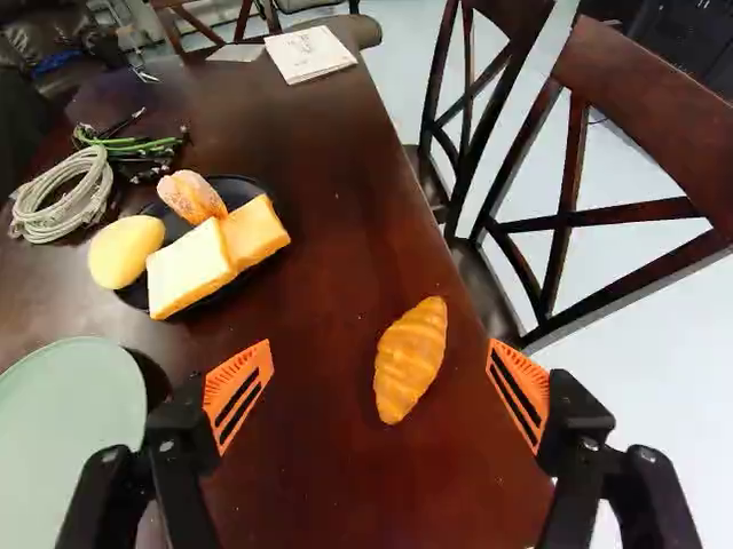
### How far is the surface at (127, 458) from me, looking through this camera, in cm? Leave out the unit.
10.0

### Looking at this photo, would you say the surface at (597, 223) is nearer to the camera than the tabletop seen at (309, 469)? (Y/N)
N.

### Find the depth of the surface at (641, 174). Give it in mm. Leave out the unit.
1422

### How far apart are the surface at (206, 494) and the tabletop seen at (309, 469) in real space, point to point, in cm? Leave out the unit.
10.3

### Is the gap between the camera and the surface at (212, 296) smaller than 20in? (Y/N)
Y.

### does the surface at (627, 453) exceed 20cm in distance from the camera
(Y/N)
N.

